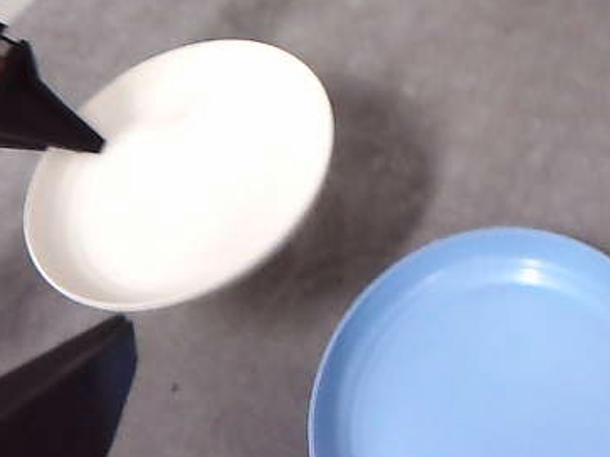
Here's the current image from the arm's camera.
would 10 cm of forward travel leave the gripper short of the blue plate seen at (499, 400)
Yes.

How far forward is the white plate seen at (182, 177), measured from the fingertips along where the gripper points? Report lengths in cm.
Roughly 35.2 cm.

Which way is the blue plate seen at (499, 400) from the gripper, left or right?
Right.

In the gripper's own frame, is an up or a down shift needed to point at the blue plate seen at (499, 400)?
Down.

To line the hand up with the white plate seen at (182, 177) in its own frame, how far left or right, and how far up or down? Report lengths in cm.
Left by 15.0 cm / down by 12.0 cm.

